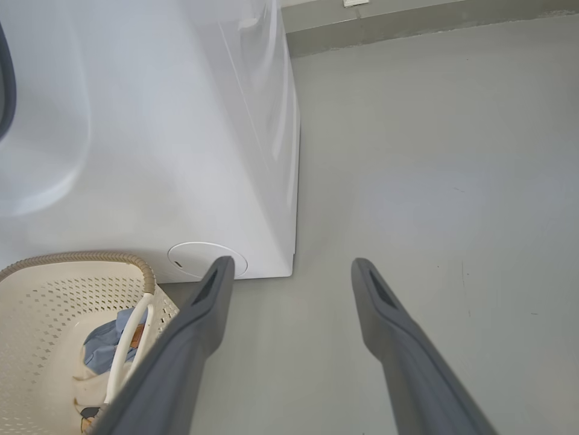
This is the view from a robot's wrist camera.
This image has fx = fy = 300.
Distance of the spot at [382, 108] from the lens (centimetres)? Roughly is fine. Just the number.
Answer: 63
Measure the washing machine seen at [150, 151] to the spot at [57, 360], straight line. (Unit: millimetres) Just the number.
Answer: 428
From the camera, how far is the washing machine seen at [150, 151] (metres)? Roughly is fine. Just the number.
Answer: 0.24
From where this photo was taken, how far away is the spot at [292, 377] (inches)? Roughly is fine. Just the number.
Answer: 14
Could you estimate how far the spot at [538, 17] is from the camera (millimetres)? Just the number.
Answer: 712
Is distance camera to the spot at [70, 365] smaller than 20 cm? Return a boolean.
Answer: false
